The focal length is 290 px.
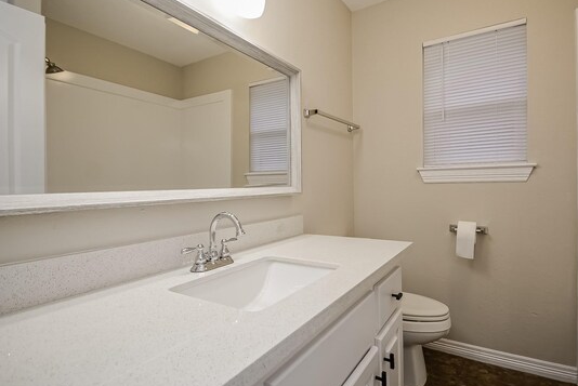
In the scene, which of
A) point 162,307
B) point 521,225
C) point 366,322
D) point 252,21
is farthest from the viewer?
point 521,225

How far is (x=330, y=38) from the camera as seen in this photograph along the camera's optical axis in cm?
191

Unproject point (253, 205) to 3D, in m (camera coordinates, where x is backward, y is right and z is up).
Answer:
(-1.32, -0.15, -0.06)

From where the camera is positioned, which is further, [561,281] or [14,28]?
[561,281]

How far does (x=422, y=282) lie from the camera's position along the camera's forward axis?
6.23 feet

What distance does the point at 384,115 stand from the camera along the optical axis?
2.03 meters

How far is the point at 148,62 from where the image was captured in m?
0.96

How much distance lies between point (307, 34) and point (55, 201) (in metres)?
1.48

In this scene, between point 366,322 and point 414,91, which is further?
point 414,91

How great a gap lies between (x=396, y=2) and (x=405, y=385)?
2.41m

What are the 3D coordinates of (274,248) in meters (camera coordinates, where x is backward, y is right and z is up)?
(-1.25, -0.06, -0.23)

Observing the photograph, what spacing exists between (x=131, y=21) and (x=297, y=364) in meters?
1.03

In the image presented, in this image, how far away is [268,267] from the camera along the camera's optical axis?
110 centimetres

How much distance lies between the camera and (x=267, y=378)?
515 millimetres

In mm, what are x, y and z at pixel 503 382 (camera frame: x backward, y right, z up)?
(-1506, 1170, -1029)

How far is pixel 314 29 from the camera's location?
1736 mm

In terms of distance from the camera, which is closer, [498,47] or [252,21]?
[252,21]

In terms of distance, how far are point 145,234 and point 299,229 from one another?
805mm

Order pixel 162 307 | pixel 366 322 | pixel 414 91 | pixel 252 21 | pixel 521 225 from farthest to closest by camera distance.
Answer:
1. pixel 414 91
2. pixel 521 225
3. pixel 252 21
4. pixel 366 322
5. pixel 162 307

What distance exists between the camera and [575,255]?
1.44 metres

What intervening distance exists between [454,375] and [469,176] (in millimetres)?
1151

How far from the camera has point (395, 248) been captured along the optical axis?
3.80 feet

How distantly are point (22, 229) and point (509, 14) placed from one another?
7.76 ft
